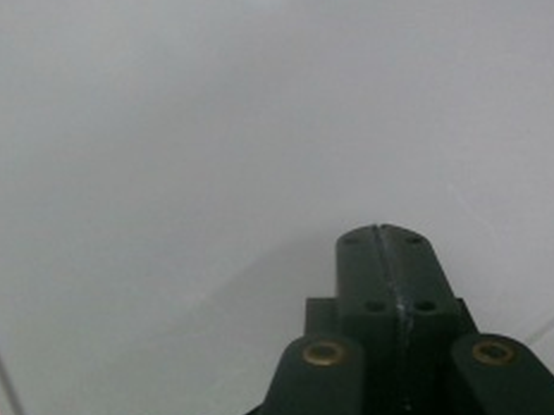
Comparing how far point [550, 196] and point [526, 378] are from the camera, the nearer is point [526, 378].
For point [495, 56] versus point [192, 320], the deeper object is point [495, 56].
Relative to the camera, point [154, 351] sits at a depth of 11 cm.
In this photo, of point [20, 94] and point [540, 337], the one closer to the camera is point [540, 337].
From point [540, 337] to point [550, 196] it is 4 cm.
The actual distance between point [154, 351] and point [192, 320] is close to 1 cm.
